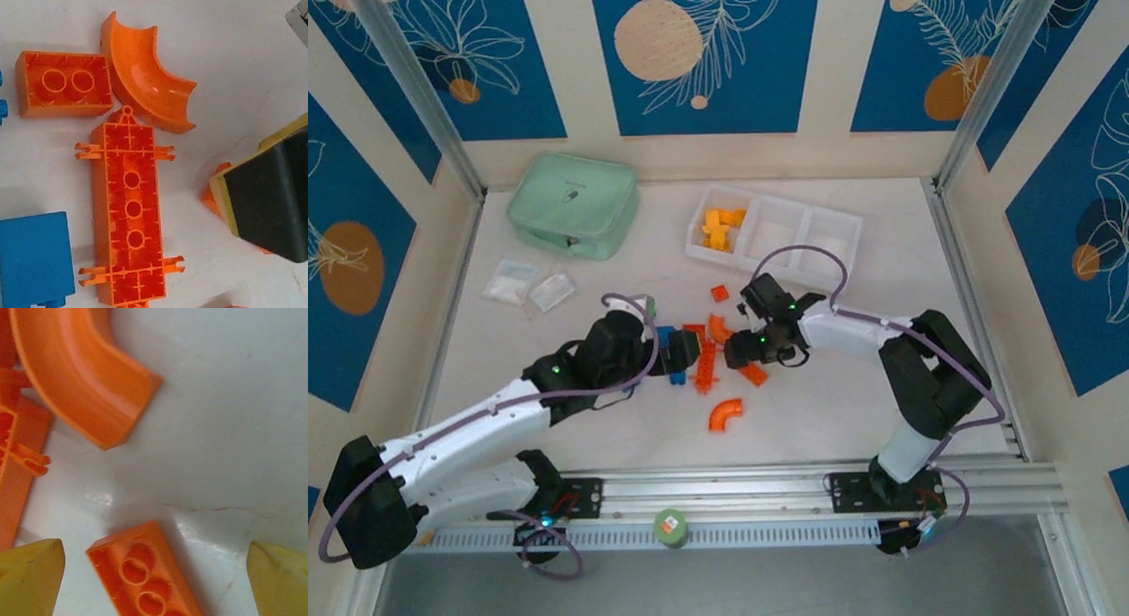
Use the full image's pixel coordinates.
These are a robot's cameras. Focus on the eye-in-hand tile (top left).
Determine the distance from the spot at pixel (87,174) to the spot at pixel (53,12). (in centimeters)
About 10.1 centimetres, straight-line.
What's the distance to the long plate at (128,211) from the camera position (centimeters)?
Maybe 23.8 centimetres.
Which one's nearer, the curved arch at (147,72) or the spot at pixel (53,75)?
The spot at pixel (53,75) is nearer the lens.
distance from the spot at pixel (225,58) to the curved arch at (147,72) (centimeters)?
Looks like 8.1 centimetres.
the depth at the two-stud brick at (61,82) (centimeters)?
Maybe 23.3 centimetres.
Could you estimate how far the spot at pixel (157,10) is from the camera (centimeters)?
It's roughly 29.4 centimetres from the lens.
Could you estimate how far the spot at pixel (133,140) is from the camera (centimeters)?
Close to 24.0 centimetres.
Estimate the true distance between the long plate at (128,211) and the spot at pixel (157,10). (in centimeters)
About 14.6 centimetres apart.
